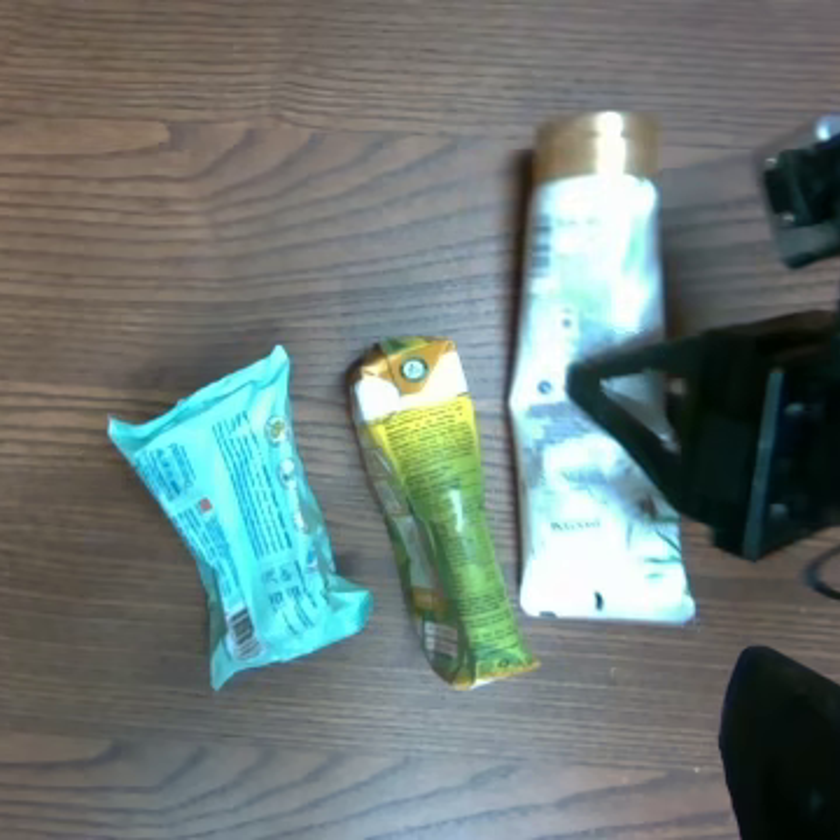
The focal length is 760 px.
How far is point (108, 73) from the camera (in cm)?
34.7
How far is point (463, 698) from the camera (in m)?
0.344
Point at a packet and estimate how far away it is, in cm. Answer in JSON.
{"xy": [211, 456], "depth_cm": 31.6}
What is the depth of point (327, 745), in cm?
34.5
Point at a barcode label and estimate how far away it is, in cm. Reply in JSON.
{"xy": [243, 642], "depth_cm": 31.8}
